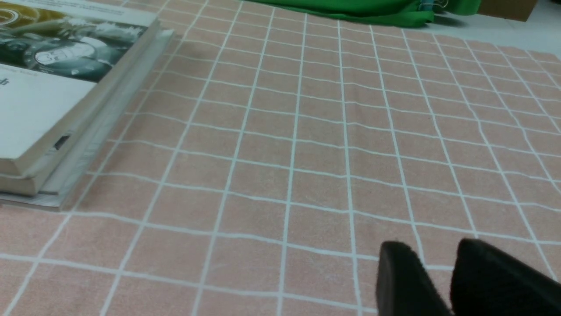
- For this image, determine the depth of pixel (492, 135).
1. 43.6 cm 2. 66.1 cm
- 1.
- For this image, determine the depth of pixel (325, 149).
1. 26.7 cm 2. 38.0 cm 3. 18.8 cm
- 2.
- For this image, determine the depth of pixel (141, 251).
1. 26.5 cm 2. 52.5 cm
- 1.
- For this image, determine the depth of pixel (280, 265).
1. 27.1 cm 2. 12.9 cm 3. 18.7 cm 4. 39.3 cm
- 1.
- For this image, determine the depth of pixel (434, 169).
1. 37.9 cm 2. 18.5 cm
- 1.
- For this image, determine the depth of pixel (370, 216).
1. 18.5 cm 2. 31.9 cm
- 2.
